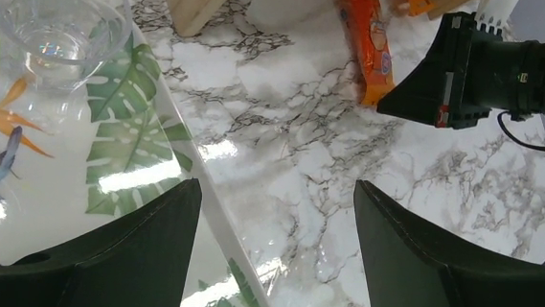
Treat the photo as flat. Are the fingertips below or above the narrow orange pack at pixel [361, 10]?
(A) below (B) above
A
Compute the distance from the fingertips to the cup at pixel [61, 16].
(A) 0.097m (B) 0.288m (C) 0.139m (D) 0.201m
D
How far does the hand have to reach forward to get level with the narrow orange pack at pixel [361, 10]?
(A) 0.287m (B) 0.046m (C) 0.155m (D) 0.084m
A
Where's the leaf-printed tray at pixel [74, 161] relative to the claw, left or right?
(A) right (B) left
B
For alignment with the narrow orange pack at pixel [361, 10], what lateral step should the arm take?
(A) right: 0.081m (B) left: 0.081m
A
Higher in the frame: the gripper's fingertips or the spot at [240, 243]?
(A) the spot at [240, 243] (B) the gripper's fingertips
B
